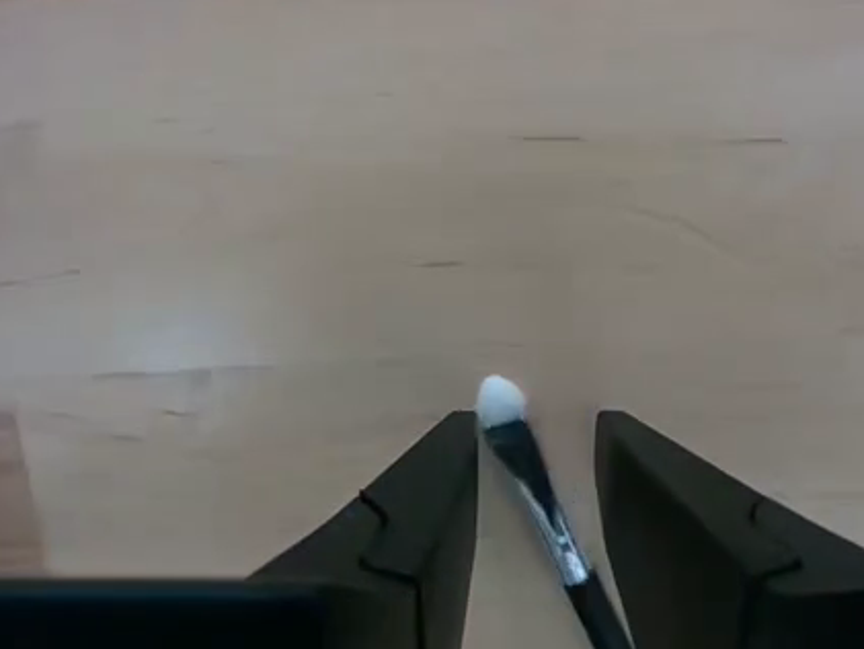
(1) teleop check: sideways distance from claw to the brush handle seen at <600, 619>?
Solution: About 0.012 m right.
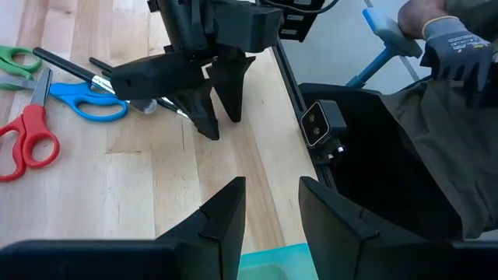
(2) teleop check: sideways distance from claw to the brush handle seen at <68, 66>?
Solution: About 0.209 m left.
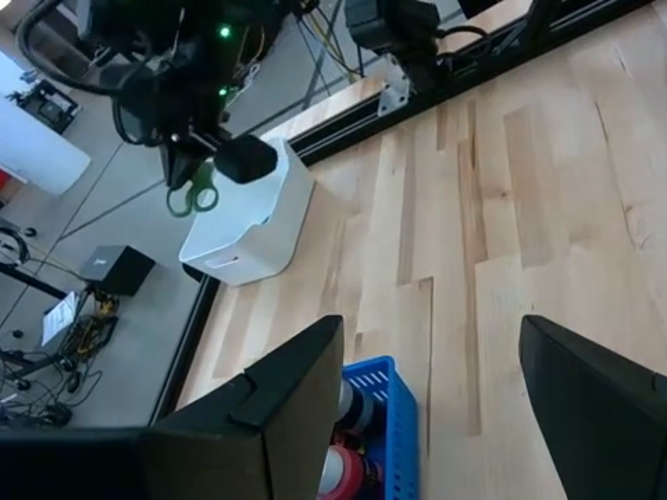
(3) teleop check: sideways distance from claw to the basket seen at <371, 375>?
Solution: About 0.028 m left.
